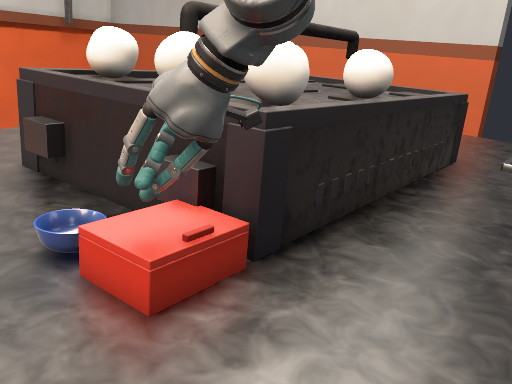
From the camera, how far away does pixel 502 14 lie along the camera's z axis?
8.019 feet

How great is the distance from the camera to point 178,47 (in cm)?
88.6

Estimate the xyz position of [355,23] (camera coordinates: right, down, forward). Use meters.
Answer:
(0.631, -1.068, 2.939)

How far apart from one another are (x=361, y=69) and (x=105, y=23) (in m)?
3.840

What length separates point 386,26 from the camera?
2824mm

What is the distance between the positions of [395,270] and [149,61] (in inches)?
152.23

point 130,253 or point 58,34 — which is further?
point 58,34

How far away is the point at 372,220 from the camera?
36.32 inches

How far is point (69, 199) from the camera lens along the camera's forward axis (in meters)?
0.894

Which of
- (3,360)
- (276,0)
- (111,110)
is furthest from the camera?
(111,110)

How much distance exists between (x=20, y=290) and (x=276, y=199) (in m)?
0.364

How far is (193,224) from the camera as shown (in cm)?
62.9

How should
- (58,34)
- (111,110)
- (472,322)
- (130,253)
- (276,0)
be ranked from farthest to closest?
(58,34)
(111,110)
(472,322)
(130,253)
(276,0)

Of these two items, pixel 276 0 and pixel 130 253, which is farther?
pixel 130 253

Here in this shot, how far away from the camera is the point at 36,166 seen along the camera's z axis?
3.423ft

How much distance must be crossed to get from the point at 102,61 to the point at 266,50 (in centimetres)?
68.0

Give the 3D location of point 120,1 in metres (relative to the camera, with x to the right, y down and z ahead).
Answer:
(-1.242, -1.746, 4.249)

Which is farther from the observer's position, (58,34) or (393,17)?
(58,34)

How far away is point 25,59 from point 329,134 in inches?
149.65

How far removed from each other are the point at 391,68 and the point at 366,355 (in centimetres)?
75.9

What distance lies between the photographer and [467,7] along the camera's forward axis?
2.538 m

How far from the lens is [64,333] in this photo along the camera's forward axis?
49.5cm

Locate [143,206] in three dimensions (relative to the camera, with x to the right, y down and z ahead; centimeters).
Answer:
(-20.4, 2.6, 84.2)
